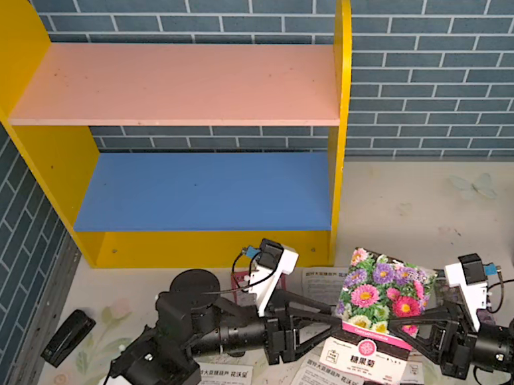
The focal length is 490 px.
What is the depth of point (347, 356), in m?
0.66
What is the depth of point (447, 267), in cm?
61.6
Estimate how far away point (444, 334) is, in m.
0.63
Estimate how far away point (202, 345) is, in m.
0.60
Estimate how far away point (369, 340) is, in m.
0.66
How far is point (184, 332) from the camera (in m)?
0.55
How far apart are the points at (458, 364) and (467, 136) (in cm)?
75.5
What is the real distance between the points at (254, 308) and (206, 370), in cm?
33.2
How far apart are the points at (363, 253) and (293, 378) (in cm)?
35.4
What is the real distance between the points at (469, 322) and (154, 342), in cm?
39.6
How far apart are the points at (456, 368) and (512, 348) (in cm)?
8.3
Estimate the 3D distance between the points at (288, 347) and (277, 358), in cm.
1.8
